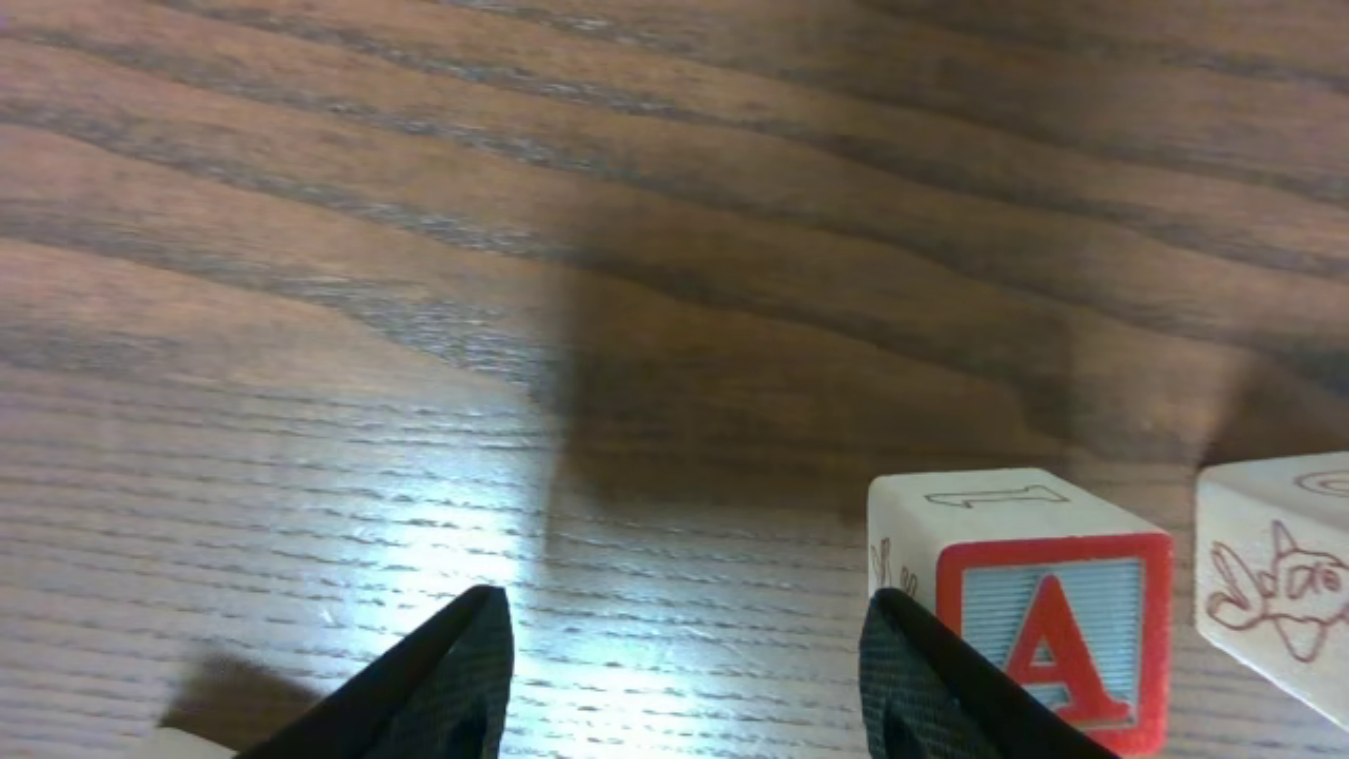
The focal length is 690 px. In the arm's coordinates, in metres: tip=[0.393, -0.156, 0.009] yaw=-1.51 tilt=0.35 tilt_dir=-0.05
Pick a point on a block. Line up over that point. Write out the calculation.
Block: at (1059, 625)
Where the gripper would land: (668, 571)
Offset right in the image ≈ 0.048 m
Offset up in the image ≈ 0.005 m (measured parallel to the ground, though from here the point appears below the landing spot)
Image right, in the arm's axes = (cos(yaw), sin(yaw)) = (cos(-1.51), sin(-1.51)) = (0.061, -0.998)
Image up, in the arm's axes = (-sin(yaw), cos(yaw)) = (0.998, 0.061)
Move = offset right * image right + offset up * image up = 0.048 * (0.061, -0.998) + 0.005 * (0.998, 0.061) = (0.008, -0.048) m
New position = tip + move = (0.393, -0.156) + (0.008, -0.048) = (0.401, -0.204) m
Distance to move = sqrt(0.008^2 + (-0.048)^2) = 0.049 m
Lined up before the move (within 0.02 m)? 0.049 >= 0.02, so no
